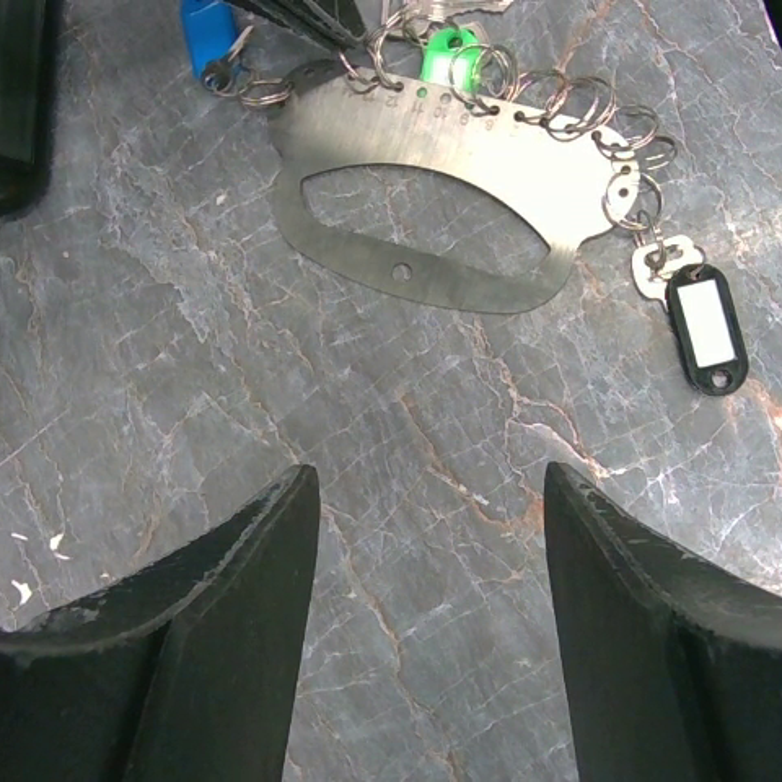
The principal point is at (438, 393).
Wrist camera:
From the spot where the gripper fingertips meet, where is the green tag? I want three numbers in metres, along the camera axes x right, y down, z forward. [0.008, -0.159, 0.129]
what's the x/y/z offset of the silver key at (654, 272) from the fingertips in metres? camera axes: x right, y down, z forward [0.082, -0.063, 0.110]
